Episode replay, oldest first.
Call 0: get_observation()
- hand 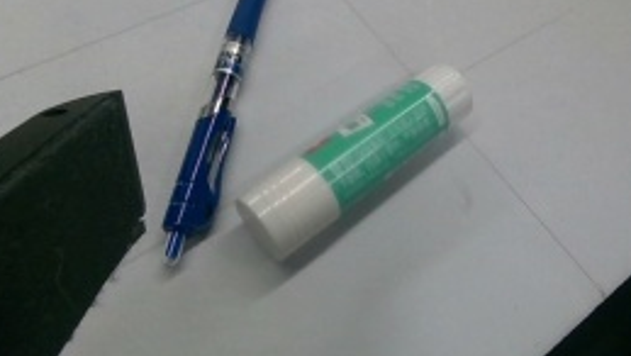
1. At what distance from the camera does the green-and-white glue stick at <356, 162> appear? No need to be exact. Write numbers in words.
seven inches
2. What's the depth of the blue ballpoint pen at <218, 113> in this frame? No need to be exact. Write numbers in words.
eight inches
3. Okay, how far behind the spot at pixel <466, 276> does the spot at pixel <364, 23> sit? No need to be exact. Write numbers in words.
two inches
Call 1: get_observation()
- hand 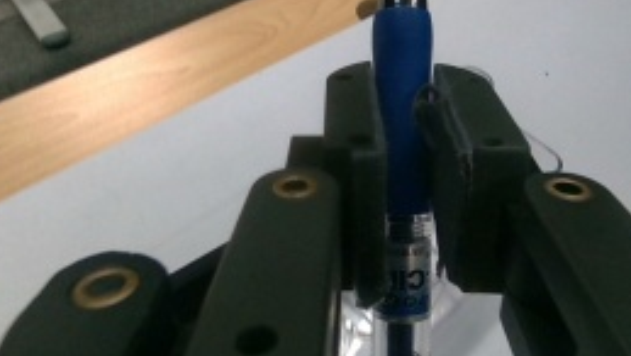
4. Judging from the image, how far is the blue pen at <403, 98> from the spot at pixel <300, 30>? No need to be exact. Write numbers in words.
fourteen inches
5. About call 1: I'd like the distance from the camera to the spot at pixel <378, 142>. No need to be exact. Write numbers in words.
three inches
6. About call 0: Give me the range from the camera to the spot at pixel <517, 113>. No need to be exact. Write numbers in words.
nine inches
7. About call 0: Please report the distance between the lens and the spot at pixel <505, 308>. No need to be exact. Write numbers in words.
seven inches
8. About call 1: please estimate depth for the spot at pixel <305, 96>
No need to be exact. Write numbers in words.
fourteen inches
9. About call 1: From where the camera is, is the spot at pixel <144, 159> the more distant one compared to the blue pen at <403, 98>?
yes
